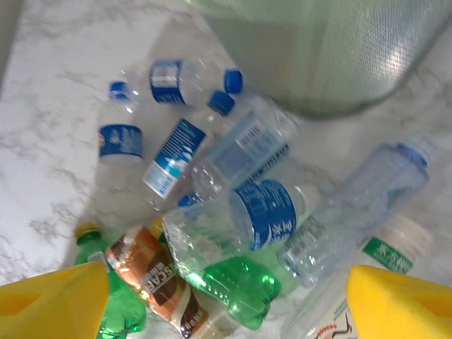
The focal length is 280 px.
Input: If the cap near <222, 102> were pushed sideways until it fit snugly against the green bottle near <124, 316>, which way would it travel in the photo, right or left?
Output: left
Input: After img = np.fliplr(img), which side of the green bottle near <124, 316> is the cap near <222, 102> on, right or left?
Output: left
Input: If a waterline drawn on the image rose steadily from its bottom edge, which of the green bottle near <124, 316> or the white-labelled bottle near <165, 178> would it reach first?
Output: the green bottle
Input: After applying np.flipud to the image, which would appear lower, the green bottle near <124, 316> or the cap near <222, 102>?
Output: the cap
